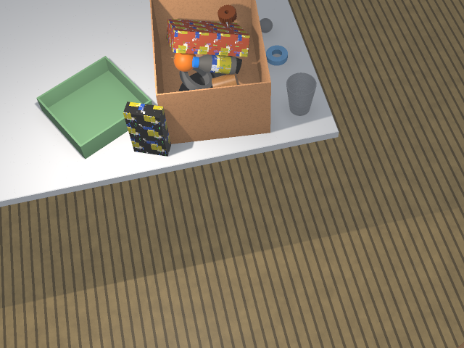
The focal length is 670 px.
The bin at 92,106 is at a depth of 1.99 m.
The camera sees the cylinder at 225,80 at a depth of 1.87 m.
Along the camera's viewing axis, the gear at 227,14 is 1.96 m out.
